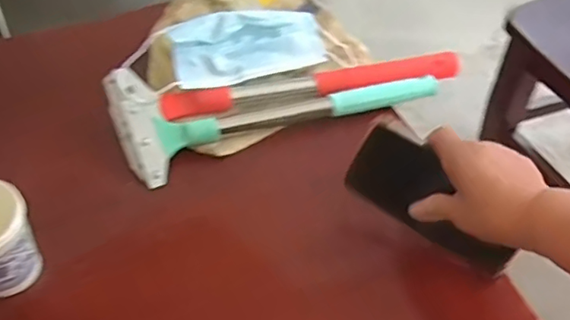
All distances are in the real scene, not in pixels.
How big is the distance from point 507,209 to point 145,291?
0.305 m

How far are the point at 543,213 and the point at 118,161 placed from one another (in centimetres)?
41.0

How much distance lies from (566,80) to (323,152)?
37.5cm

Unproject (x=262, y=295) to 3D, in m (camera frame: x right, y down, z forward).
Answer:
(-0.019, 0.118, 0.508)

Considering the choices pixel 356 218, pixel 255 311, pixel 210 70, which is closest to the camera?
pixel 255 311

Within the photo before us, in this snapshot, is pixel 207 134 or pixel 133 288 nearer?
pixel 133 288

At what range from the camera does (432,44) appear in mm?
1497

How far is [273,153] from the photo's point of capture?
611 mm

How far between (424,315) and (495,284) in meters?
0.068

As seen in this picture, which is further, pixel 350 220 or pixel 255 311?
pixel 350 220

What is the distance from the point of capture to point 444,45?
57.84 inches

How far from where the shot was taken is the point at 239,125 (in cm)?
61.5

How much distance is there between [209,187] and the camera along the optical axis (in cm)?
57.9

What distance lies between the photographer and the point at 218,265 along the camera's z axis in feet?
1.717

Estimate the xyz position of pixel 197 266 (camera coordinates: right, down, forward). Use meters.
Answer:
(-0.078, 0.095, 0.524)

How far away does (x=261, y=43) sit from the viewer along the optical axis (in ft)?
2.130

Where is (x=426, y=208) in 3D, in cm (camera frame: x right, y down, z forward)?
(12.1, 4.1, 50.0)

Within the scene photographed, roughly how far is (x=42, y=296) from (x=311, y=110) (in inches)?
12.58

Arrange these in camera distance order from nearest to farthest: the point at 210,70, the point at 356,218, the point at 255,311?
the point at 255,311, the point at 356,218, the point at 210,70

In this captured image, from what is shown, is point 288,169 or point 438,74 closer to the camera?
point 288,169

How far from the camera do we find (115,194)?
0.582 meters

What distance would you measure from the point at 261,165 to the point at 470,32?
40.80 inches

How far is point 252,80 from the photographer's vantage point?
25.08 inches
